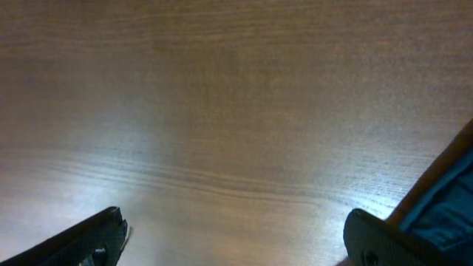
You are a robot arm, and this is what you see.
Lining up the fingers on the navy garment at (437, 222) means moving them 7.4 inches right and 3.8 inches down.
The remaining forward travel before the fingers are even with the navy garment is 3.8 inches.
